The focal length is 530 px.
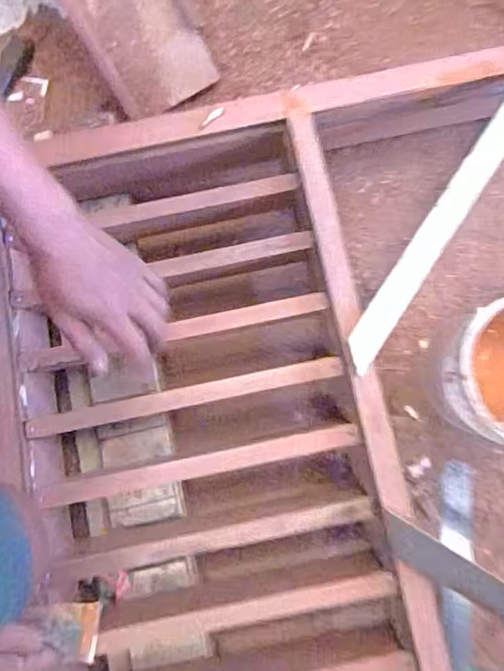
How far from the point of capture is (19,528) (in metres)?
0.429

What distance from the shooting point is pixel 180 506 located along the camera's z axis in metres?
0.764

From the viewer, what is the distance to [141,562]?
0.654 meters

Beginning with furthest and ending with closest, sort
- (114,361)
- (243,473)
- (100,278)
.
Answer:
(243,473)
(114,361)
(100,278)

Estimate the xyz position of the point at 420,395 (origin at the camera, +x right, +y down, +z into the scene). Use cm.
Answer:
(25.6, 8.5, 83.1)

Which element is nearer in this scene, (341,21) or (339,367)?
(339,367)

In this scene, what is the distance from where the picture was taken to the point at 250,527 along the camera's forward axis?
2.154 feet

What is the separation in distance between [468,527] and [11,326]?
2.306 ft

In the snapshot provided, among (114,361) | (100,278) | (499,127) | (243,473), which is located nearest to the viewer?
(100,278)

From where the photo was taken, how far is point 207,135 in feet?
2.216

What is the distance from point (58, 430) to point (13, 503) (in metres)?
0.242

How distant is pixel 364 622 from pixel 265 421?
0.282m

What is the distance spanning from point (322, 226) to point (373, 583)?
427 millimetres

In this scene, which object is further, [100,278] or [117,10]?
[117,10]

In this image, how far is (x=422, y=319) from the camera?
33.21 inches

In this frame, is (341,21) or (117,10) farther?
(341,21)

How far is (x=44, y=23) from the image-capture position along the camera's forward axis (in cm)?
86.9

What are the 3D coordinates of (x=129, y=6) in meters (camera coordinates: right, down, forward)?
(-0.195, -0.522, 0.760)

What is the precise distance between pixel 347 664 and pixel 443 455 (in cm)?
31.3

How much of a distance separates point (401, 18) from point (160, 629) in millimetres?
1019

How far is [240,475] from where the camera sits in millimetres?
827

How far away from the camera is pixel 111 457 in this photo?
77.2 centimetres

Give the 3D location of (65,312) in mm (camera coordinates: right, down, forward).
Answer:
(-161, -23, 453)
